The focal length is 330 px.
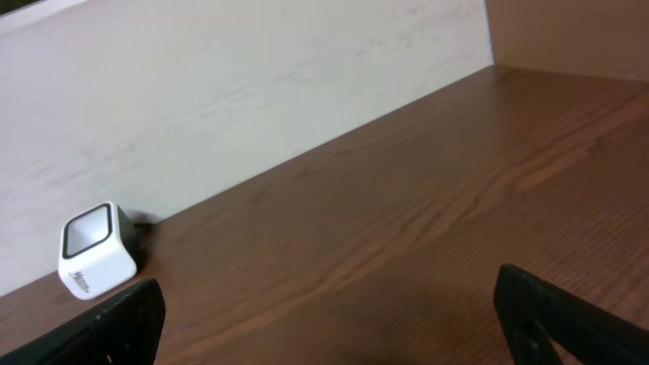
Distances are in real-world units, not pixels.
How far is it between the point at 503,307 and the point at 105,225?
1.838 feet

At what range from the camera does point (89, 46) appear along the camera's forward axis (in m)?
0.467

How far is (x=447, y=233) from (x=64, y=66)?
1.841 ft

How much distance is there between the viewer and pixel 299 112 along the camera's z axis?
0.584 m

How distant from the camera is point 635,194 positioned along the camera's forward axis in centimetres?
29.7

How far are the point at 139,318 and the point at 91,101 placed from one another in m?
0.534

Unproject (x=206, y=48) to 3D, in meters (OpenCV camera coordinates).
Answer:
(-0.178, -0.206, 0.507)

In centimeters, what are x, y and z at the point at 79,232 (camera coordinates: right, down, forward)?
(-37.8, 8.1, 50.9)

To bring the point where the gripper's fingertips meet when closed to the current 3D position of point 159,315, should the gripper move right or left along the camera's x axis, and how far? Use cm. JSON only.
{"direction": "left", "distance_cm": 4.7}

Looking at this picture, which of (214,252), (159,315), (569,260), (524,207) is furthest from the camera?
(214,252)

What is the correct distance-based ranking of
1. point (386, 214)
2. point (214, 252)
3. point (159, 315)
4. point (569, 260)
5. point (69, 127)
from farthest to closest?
point (69, 127)
point (214, 252)
point (386, 214)
point (569, 260)
point (159, 315)

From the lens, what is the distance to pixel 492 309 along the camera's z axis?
253 millimetres

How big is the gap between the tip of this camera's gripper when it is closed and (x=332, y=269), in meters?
0.261

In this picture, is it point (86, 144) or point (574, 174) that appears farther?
point (86, 144)

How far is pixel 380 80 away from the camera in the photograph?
23.65 inches

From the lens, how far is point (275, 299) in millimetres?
340

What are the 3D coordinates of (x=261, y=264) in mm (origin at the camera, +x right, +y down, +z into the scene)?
(-73, 100, 395)

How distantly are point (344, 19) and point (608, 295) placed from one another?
0.496 m

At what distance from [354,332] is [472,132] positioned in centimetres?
34.4

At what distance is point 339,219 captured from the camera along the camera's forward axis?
41.6cm

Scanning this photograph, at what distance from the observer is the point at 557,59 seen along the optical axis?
1.738ft

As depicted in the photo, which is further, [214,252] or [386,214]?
[214,252]

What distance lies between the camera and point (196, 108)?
53.8 centimetres

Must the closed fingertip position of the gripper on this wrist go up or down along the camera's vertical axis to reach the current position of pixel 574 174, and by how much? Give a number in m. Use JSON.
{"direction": "up", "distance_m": 0.041}

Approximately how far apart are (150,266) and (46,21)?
0.365m

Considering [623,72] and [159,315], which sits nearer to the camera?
[159,315]

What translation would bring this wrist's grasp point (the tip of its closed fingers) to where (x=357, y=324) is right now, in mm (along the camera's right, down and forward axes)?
(31, 89, 188)
